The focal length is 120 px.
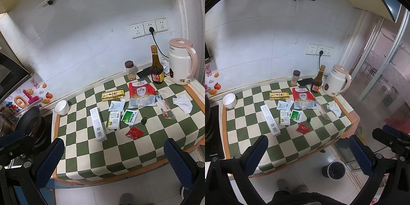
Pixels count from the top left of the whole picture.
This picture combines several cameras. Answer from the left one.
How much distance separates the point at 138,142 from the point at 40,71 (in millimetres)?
817

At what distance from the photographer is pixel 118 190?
963mm

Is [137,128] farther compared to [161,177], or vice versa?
[161,177]

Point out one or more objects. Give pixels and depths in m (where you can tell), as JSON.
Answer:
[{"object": "green sachet", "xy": [129, 117], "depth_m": 0.608}, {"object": "crumpled tissue", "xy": [183, 102], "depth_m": 0.515}, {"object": "red packet", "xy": [134, 132], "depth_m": 0.539}, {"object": "green-and-cream checkered table", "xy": [153, 147], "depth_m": 0.454}, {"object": "red-and-clear bag", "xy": [142, 94]}, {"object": "long white box", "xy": [98, 124], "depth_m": 0.647}]

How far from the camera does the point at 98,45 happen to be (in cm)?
72.7

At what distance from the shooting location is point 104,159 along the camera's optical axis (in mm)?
515

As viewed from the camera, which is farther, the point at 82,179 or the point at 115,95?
the point at 115,95

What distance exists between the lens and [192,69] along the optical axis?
46.0 centimetres

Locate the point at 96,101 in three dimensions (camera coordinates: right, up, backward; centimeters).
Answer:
(-3.9, 0.4, -79.1)

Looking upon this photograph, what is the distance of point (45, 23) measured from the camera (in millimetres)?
566

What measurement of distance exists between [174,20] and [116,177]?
1119 millimetres

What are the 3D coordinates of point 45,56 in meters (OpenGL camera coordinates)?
(-0.411, 0.323, -0.725)

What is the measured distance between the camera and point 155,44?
0.736 m

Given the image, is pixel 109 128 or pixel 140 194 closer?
pixel 109 128

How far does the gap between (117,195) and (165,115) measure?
0.975 meters

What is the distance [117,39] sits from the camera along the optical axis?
27.89 inches

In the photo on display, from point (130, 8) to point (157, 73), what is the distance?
450mm

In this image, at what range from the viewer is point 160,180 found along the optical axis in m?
0.882
